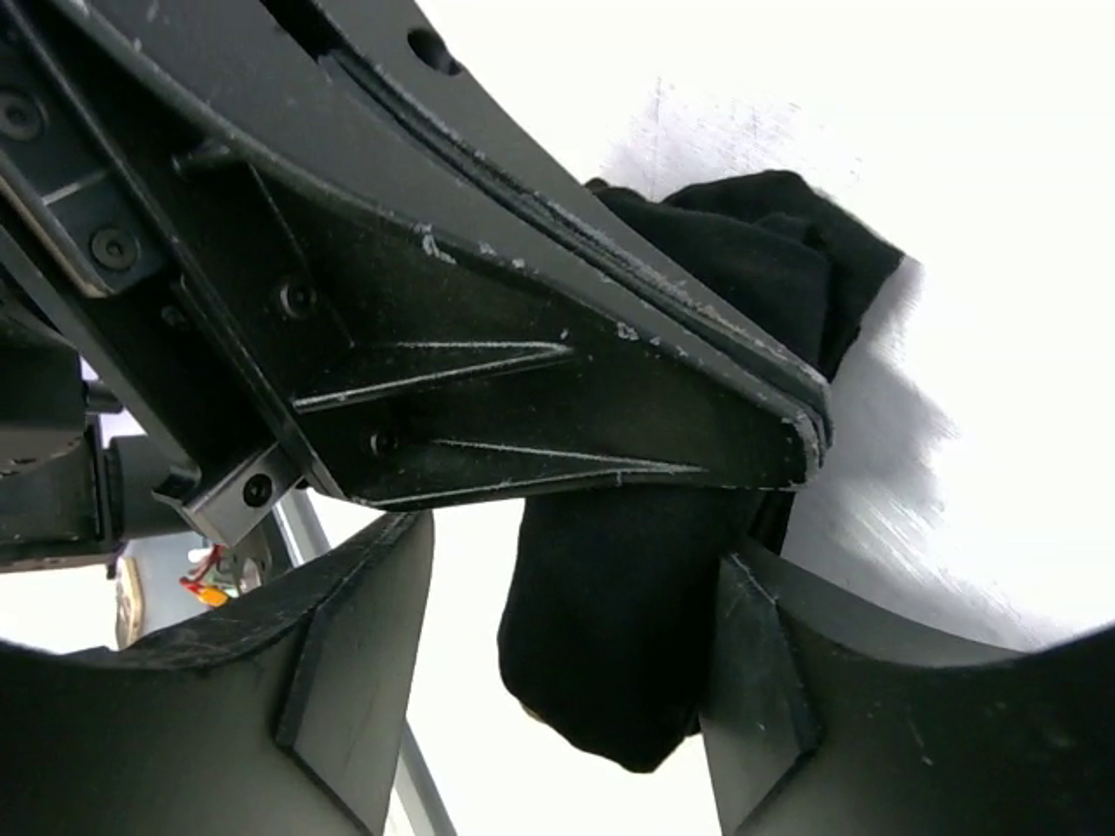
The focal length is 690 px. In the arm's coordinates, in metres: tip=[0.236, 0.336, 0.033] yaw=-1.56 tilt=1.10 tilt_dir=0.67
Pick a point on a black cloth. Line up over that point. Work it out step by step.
Black cloth: at (605, 627)
Going straight down, the gripper lands at: (639, 485)
Gap right in the image ≈ 0.033 m, after correcting for the viewing angle (in raw pixels, the point is left of the landing spot)
Gap up in the image ≈ -0.015 m
Image right, in the arm's axes = (cos(yaw), sin(yaw)) = (cos(-1.56), sin(-1.56)) = (0.011, -1.000)
Image up, in the arm's axes = (-sin(yaw), cos(yaw)) = (1.000, 0.011)
Move = gap right · image right + gap up · image up = 0.033 · (0.011, -1.000) + (-0.015) · (1.000, 0.011) = (-0.015, -0.033) m
Goal = tip + move = (0.236, 0.336) + (-0.015, -0.033) = (0.221, 0.303) m
Length of the move = √((-0.015)² + (-0.033)²) = 0.036 m
Lined up already (within 0.02 m)? 0.036 ≥ 0.02, so no
